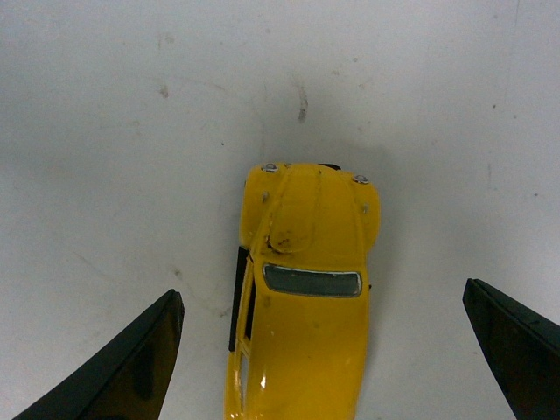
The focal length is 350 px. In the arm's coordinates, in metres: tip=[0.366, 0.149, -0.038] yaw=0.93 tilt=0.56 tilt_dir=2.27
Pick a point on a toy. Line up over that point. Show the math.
Toy: pixel (302, 342)
Spot straight below the gripper: (307, 292)
Gap right in the picture ≈ -0.003 m
Gap up in the picture ≈ -0.012 m
Picture right, in the arm's axes = (cos(yaw), sin(yaw)) = (cos(0.93), sin(0.93)) = (0.598, 0.802)
Picture up, in the arm's axes = (-sin(yaw), cos(yaw)) = (-0.802, 0.598)
Move = gap right × picture right + gap up × picture up = -0.003 × (0.598, 0.802) + (-0.012) × (-0.802, 0.598) = (0.008, -0.010) m
Goal = tip + move = (0.366, 0.149) + (0.008, -0.010) = (0.374, 0.139) m
Length of the move = √(0.008² + (-0.010)²) = 0.013 m
Lined up already (within 0.02 m)? 0.013 < 0.02, so yes
